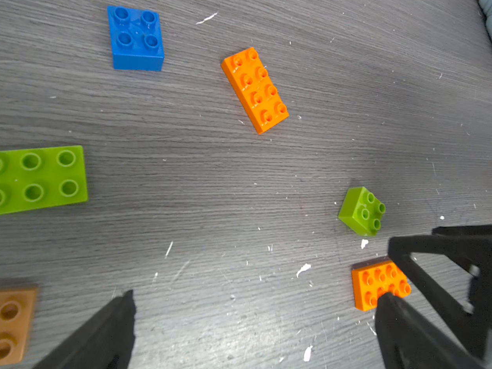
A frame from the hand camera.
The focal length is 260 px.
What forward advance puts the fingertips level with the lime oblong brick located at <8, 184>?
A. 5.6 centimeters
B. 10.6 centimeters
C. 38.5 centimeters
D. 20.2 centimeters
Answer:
A
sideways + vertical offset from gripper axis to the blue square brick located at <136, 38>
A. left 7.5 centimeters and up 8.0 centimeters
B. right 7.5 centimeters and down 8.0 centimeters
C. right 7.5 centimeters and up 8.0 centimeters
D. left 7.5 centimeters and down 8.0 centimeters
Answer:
A
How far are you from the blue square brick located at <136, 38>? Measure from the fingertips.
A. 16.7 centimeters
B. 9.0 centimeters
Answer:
A
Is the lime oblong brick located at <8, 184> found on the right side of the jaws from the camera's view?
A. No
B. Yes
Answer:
A
